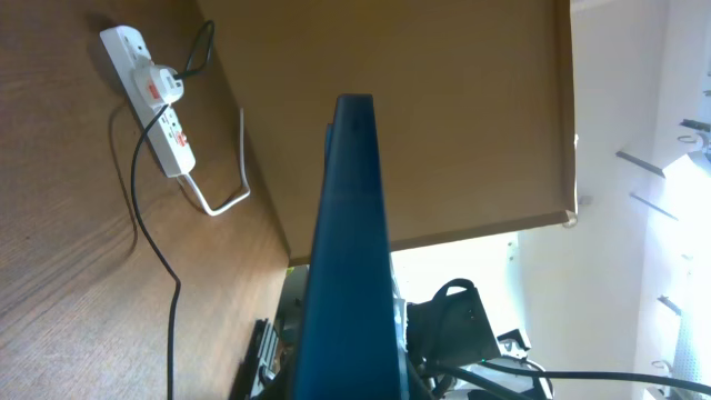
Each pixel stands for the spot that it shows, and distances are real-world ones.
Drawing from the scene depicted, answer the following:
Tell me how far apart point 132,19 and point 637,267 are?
371.5cm

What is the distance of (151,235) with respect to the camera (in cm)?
46.2

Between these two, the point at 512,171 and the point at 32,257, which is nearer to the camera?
the point at 32,257

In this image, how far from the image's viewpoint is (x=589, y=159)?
106.77 inches

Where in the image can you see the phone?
(350, 245)

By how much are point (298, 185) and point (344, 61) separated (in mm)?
332

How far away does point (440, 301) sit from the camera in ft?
0.976

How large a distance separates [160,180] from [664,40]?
10.427 feet

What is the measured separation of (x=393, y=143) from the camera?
0.894 meters

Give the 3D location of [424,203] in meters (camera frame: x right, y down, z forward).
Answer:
(0.178, 0.008, 0.946)

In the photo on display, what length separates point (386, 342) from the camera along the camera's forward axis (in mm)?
61

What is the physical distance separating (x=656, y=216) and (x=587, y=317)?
1.056 m

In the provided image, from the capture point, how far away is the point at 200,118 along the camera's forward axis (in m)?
0.675

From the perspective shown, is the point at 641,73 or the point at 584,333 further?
the point at 584,333

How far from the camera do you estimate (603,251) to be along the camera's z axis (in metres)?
2.963

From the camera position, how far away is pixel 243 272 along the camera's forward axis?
0.707 meters

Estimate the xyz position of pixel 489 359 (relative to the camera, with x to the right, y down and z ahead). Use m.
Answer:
(0.102, 0.123, 0.277)

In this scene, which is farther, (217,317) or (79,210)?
(217,317)
